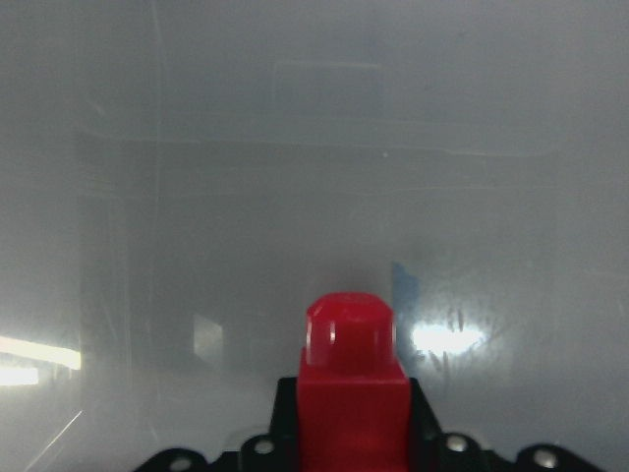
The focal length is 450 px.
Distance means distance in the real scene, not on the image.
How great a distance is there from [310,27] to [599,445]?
0.646ft

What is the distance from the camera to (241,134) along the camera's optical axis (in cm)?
16.1

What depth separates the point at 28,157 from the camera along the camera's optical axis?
0.156m

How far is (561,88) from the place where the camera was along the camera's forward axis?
168 mm

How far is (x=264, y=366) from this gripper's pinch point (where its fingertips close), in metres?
0.034

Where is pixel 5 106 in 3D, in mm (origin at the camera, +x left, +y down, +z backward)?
(107, -44, -154)

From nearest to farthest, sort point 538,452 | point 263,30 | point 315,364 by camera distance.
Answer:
point 538,452
point 315,364
point 263,30

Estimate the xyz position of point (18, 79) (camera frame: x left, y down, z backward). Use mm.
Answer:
(102, -53, -154)

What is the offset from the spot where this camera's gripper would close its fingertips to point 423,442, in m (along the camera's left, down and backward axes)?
(-0.016, -0.004, 0.041)

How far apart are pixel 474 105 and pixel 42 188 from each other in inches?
6.14

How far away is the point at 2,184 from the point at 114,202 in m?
0.038

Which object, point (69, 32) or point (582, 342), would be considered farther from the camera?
point (582, 342)

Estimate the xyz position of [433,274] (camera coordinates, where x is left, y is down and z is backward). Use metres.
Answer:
(-0.043, 0.015, -0.170)

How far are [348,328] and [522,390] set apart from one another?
90 mm

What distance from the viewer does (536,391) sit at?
178mm

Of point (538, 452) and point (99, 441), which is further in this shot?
point (99, 441)

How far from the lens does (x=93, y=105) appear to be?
0.156 m

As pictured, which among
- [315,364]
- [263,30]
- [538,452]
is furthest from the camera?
[263,30]

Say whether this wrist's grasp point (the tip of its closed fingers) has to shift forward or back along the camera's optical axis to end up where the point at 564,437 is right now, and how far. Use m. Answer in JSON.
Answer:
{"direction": "forward", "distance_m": 0.020}

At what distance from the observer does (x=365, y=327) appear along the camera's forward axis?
0.134 metres

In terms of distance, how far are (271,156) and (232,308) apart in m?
0.057

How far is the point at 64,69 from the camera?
0.155 metres

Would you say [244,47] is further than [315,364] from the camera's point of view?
Yes

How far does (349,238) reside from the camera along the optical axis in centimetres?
16.7

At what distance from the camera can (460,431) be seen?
0.177 m

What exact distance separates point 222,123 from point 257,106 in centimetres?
1.4

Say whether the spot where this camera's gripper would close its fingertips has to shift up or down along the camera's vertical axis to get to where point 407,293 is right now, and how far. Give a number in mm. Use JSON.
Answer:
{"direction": "up", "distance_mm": 37}
